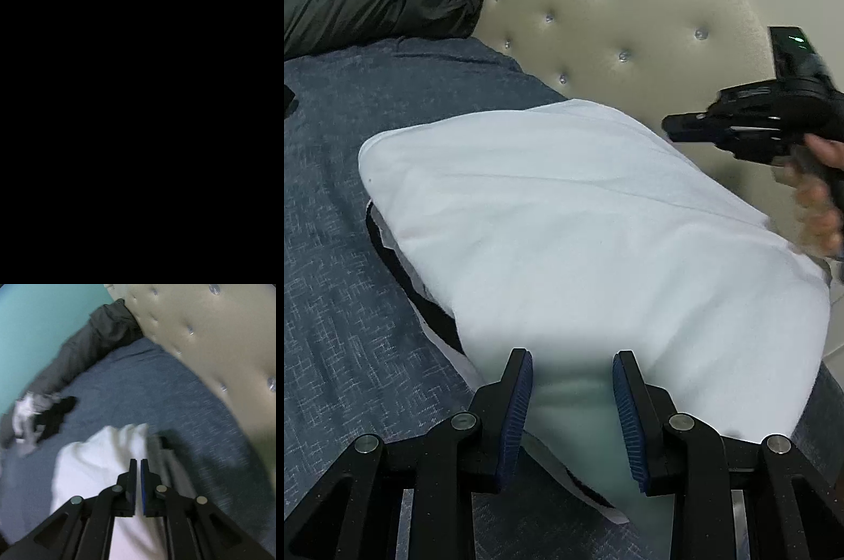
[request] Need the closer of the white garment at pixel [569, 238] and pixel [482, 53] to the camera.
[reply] The white garment at pixel [569, 238]
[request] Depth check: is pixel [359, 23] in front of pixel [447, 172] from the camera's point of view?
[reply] Nope
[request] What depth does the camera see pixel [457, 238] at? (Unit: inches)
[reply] 6.5 in
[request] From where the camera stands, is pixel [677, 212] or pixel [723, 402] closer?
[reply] Pixel [723, 402]
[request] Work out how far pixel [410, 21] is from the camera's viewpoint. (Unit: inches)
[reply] 19.9 in
